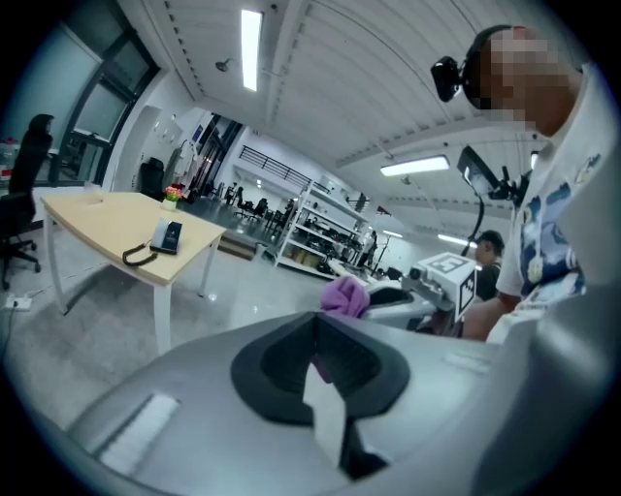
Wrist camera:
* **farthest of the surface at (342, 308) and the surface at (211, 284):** surface at (211, 284)
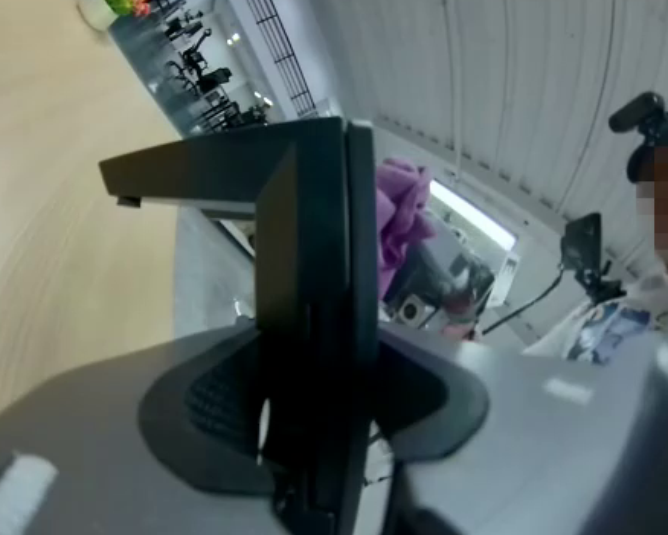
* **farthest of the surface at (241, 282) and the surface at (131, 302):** surface at (241, 282)
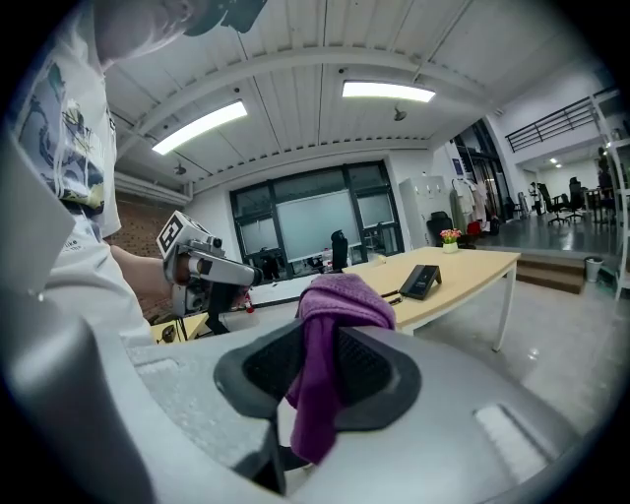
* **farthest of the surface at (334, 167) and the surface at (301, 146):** surface at (334, 167)
